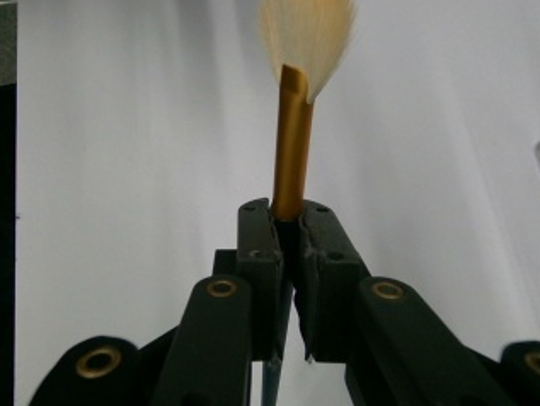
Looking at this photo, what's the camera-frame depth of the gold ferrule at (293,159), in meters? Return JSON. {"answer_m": 0.092}
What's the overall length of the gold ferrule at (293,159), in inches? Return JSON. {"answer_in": 1.6}
